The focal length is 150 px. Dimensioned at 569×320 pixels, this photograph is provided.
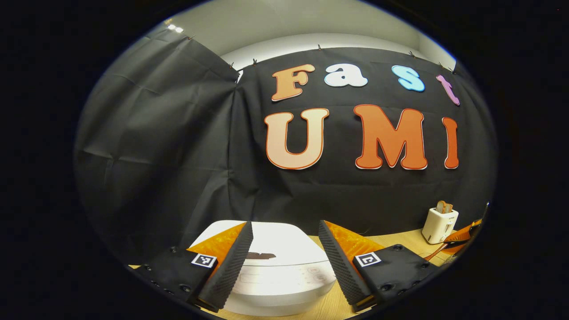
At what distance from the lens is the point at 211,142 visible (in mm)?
753

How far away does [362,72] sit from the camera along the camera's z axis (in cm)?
55.2

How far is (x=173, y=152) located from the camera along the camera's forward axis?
0.536m

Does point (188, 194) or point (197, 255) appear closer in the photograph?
point (197, 255)

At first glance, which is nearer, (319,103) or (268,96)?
(319,103)

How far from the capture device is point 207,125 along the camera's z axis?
28.94 inches

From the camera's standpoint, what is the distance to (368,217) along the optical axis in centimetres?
53.4

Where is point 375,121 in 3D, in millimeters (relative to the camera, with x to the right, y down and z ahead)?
(389, -194, 493)

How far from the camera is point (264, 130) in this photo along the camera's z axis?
31.17 inches

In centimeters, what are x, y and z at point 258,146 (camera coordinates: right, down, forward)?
(-14.5, -9.5, 79.9)

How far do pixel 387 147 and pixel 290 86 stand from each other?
65.0 cm

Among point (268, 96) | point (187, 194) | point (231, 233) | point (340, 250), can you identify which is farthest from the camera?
point (268, 96)

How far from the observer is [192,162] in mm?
641

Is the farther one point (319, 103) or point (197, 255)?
point (319, 103)

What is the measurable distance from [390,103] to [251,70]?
43.19 inches

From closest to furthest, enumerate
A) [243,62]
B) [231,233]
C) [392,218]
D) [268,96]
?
[231,233]
[392,218]
[268,96]
[243,62]

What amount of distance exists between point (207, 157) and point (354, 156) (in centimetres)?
74.8

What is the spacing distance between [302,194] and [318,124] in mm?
379

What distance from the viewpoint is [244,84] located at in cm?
94.8

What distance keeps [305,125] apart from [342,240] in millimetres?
626

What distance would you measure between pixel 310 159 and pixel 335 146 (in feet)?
0.434

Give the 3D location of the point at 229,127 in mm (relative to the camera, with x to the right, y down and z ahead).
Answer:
(-364, -259, 871)

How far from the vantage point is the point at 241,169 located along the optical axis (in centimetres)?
81.4
